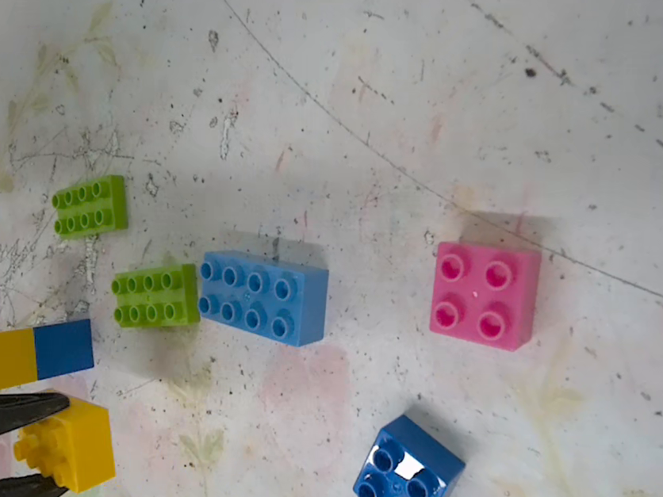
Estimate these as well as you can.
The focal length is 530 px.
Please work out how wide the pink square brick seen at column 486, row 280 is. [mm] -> 34 mm
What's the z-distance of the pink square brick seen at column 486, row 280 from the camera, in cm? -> 18.1 cm
